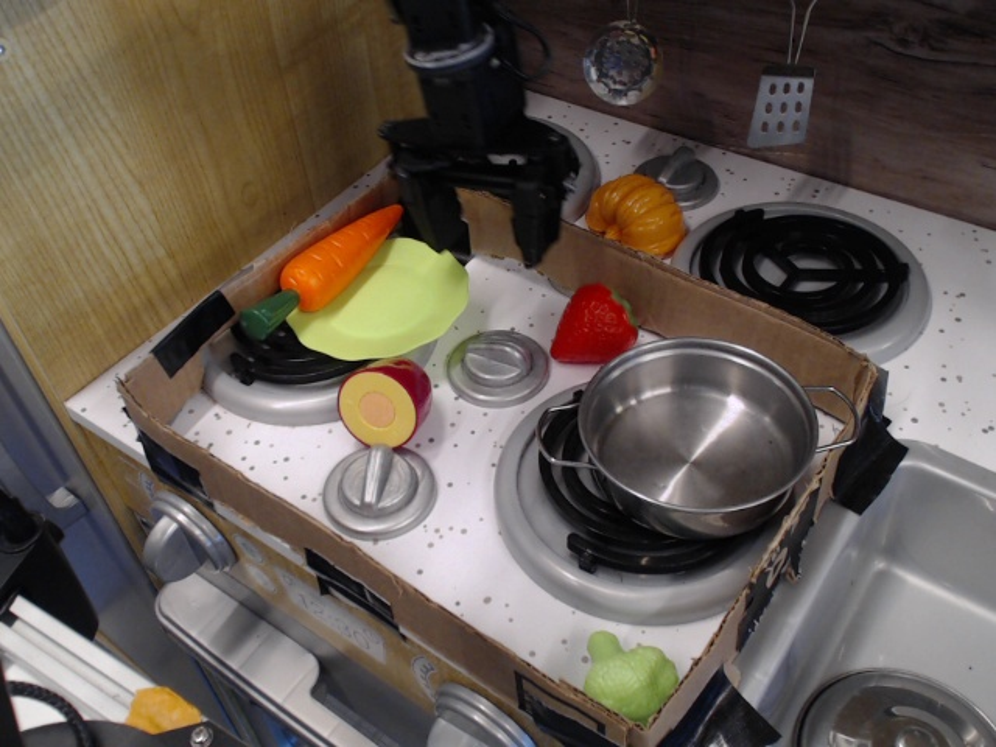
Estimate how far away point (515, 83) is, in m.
0.448
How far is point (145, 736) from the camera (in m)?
0.270
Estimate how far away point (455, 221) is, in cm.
50.3
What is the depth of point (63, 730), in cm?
27.2
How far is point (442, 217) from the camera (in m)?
0.492
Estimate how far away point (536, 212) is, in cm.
44.1
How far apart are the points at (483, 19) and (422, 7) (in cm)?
3.4
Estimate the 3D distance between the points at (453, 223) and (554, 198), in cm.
7.9
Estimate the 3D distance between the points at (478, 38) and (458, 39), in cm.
1.4
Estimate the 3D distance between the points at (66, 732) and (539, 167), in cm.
29.4
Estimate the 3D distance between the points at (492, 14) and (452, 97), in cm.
3.9
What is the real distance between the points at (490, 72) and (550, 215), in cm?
7.7
